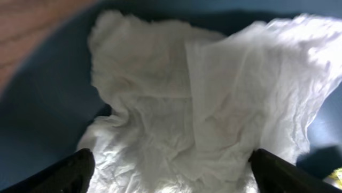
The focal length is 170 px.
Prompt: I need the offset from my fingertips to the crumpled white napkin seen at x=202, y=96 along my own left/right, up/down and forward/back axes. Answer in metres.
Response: right by 0.018, then up by 0.029, then forward by 0.017

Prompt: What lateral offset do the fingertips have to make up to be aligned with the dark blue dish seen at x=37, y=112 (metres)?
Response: left by 0.092

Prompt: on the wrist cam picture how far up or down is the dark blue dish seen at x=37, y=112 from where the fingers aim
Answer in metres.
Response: up by 0.010

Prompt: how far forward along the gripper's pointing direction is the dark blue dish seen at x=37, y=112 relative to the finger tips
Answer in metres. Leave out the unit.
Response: 0.031

